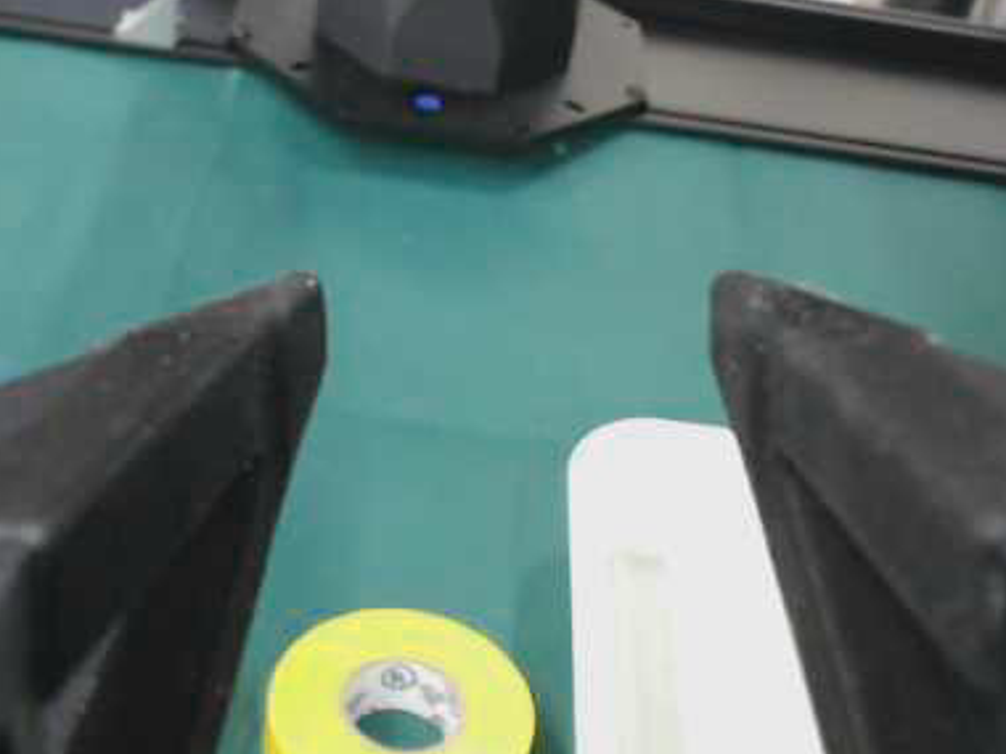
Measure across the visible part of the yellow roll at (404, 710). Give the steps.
Real size ≈ 7.4 cm
Opposite edges: (266, 710), (536, 710)
Size in pixels = 536 − 266 = 270 px
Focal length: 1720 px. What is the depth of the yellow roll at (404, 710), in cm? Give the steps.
Depth = focal length × real size ÷ size in pixels = 1720 × 7.4 ÷ 270 = 47.1 cm
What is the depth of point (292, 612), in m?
0.522
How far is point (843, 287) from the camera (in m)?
0.743
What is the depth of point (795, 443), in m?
0.130
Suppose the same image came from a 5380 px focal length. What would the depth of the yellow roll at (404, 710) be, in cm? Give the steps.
Depth = focal length × real size ÷ size in pixels = 5380 × 7.4 ÷ 270 = 147.5 cm
